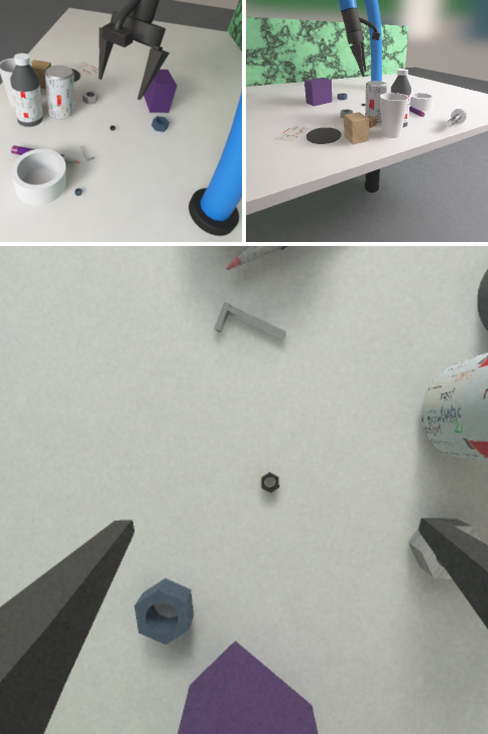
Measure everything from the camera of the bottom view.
<question>Need to know the nearer one: the spot at pixel (161,695) or the nut seen at (273,488). Reply in plain English.</question>
<answer>From the camera's viewpoint, the closer of the spot at pixel (161,695) and the nut seen at (273,488) is the nut seen at (273,488).</answer>
<question>Estimate depth: the hex key seen at (247,319). No need to be exact. Reply in plain English.</question>
<answer>In camera coordinates, the hex key seen at (247,319) has a depth of 0.22 meters.</answer>
<question>In this image, which is closer: the spot at pixel (78,667) or the spot at pixel (394,377)? Reply in plain English.</question>
<answer>From the camera's viewpoint, the closer of the spot at pixel (78,667) and the spot at pixel (394,377) is the spot at pixel (394,377).</answer>
<question>Quick one: depth of the spot at pixel (253,545)? No need to be exact. Reply in plain English.</question>
<answer>The camera's distance to the spot at pixel (253,545) comes out to 0.25 meters.</answer>
<question>Measure the spot at pixel (78,667) to the nut seen at (273,488), straight line. No need to be exact. Reply in plain English.</question>
<answer>The segment joining the spot at pixel (78,667) and the nut seen at (273,488) has a length of 0.22 meters.</answer>
